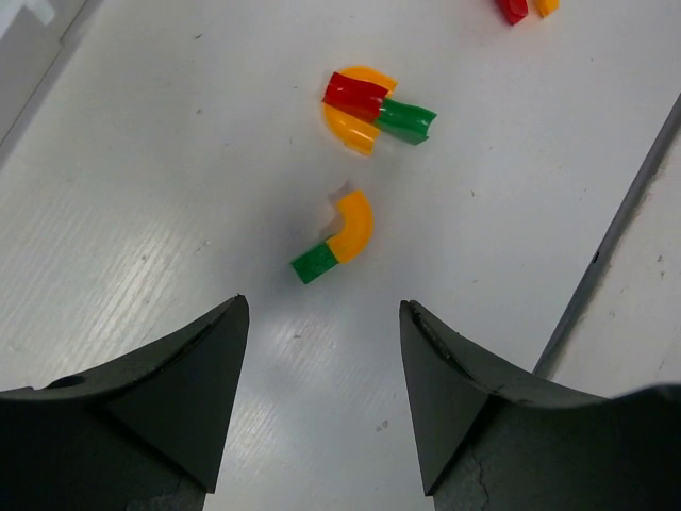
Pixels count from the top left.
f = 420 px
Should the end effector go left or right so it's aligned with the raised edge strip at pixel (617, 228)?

right

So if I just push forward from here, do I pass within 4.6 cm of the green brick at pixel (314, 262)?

no

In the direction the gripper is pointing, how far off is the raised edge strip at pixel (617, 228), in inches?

5.4 in

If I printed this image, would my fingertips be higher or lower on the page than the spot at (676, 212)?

lower

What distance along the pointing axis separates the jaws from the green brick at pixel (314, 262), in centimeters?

7.2 cm

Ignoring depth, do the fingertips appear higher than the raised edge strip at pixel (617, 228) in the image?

no

